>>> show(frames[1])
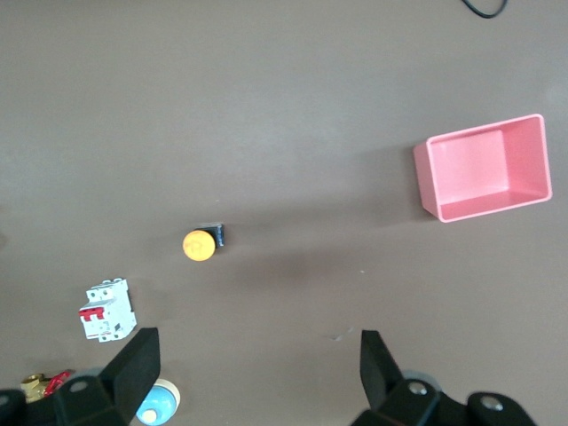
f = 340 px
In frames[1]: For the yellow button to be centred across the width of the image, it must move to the right.
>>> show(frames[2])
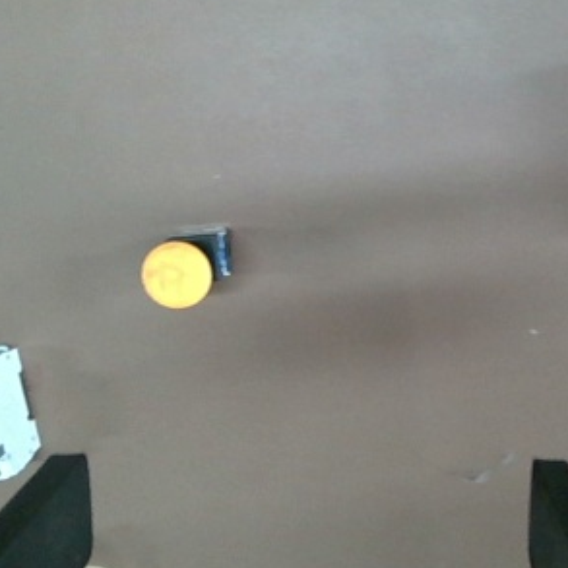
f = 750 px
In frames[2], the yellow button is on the left.
